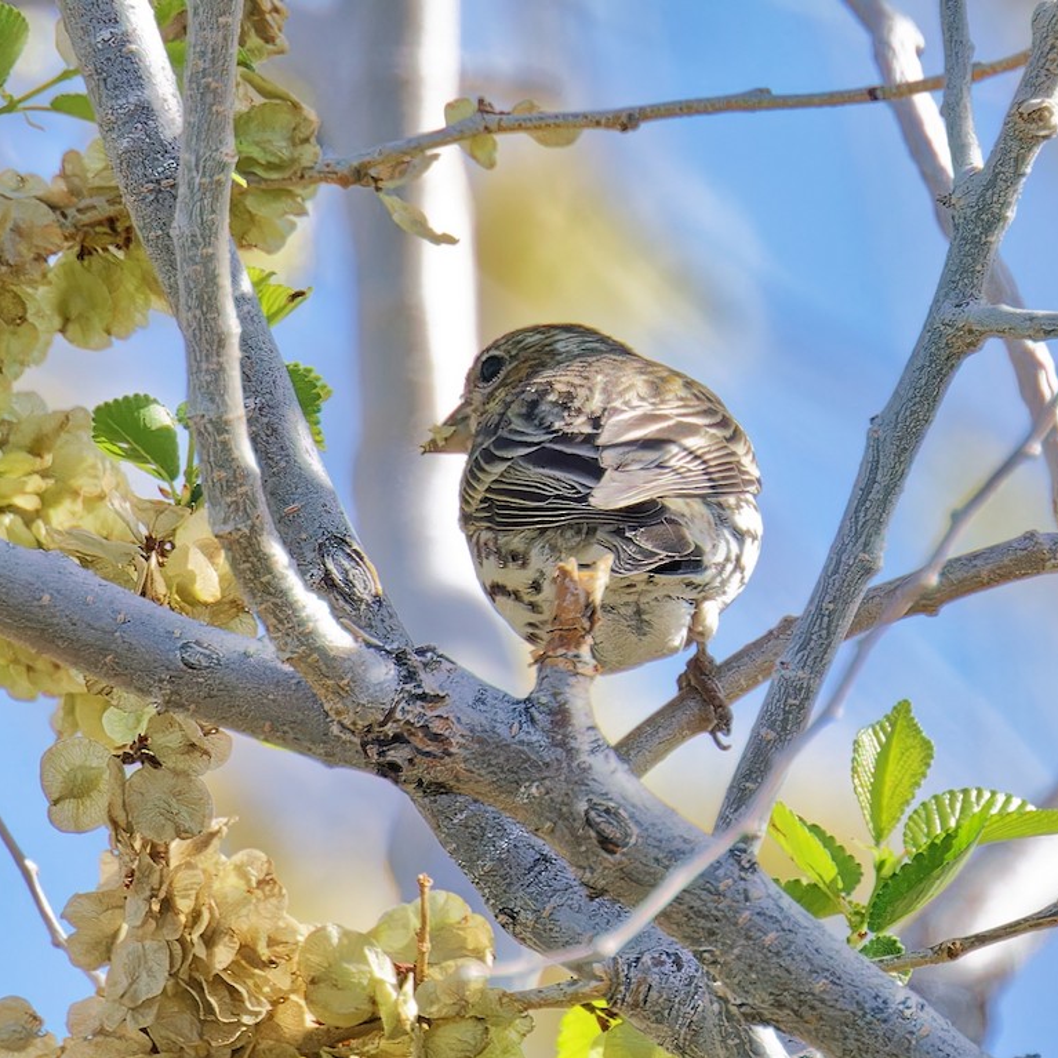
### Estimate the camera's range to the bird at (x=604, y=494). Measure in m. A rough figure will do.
0.52 m.

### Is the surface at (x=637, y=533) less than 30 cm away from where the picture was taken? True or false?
False.

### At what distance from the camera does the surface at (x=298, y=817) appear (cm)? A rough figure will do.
78 cm.

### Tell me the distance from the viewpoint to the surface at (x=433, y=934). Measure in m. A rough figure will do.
0.37 m.

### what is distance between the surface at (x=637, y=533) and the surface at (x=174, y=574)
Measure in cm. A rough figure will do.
16 cm.

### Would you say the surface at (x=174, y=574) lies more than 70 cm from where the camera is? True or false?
False.

